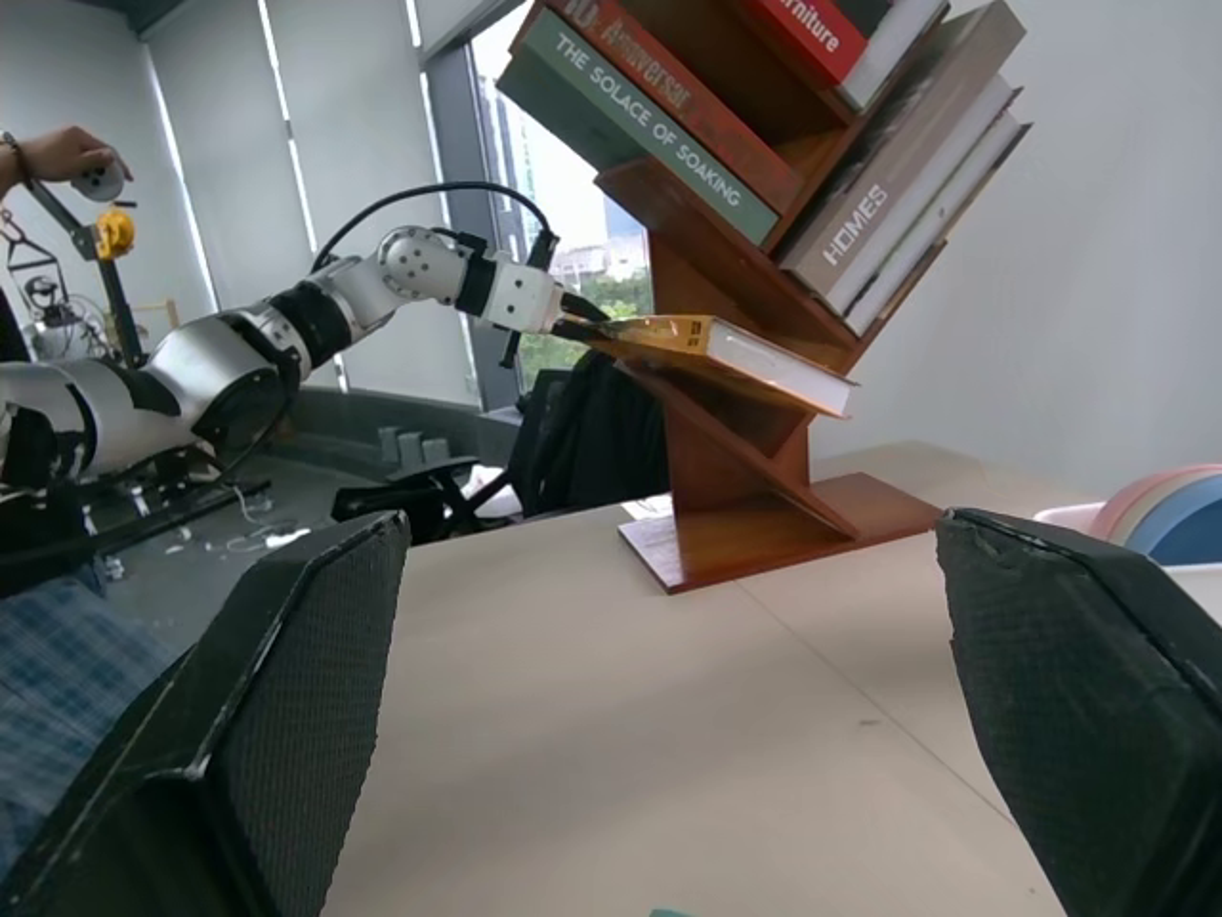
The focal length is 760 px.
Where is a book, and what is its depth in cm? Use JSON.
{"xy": [558, 77], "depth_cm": 47.7}
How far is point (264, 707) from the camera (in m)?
0.063
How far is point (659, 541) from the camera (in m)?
0.695
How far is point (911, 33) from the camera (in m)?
0.486
